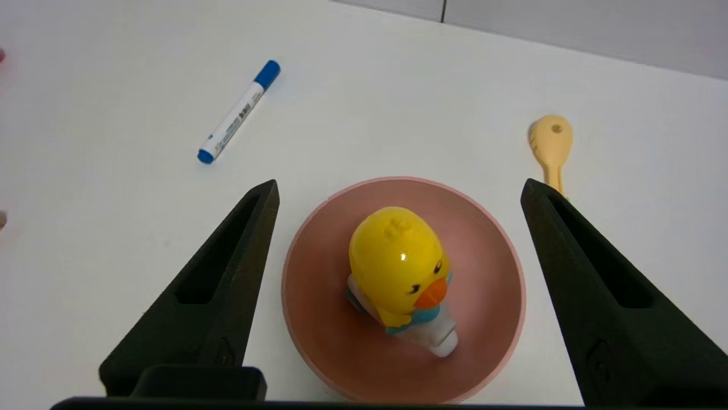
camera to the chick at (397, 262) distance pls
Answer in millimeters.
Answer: 196
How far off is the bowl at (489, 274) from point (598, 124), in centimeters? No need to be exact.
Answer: 26
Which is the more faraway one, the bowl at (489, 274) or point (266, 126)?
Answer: point (266, 126)
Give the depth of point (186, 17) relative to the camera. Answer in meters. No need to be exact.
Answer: 0.51
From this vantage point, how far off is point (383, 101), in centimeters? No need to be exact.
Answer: 42
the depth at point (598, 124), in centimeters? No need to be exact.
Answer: 40
